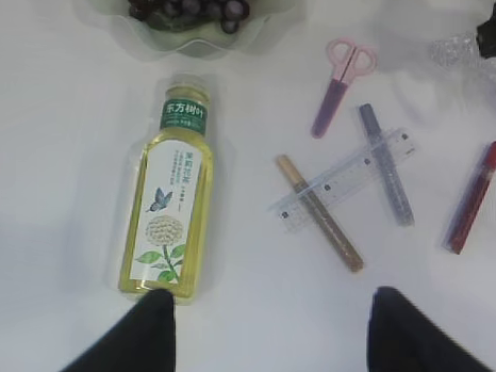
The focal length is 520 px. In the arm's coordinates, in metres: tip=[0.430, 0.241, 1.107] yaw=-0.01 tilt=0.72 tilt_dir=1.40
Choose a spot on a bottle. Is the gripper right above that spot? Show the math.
Bottle: pixel (172, 207)
Spot straight below the gripper: (208, 357)
Gap right in the picture ≈ -0.036 m
Gap up in the picture ≈ 0.111 m
Picture right, in the arm's axes = (cos(yaw), sin(yaw)) = (cos(-0.01), sin(-0.01)) = (1.000, -0.010)
Picture up, in the arm's axes = (-sin(yaw), cos(yaw)) = (0.010, 1.000)
Move = gap right * picture right + gap up * picture up = -0.036 * (1.000, -0.010) + 0.111 * (0.010, 1.000) = (-0.035, 0.111) m
Target = tip + move = (0.430, 0.241) + (-0.035, 0.111) = (0.395, 0.352) m
Distance to move = sqrt((-0.035)^2 + 0.111^2) = 0.116 m
Lined up (within 0.02 m)? 0.116 >= 0.02, so no
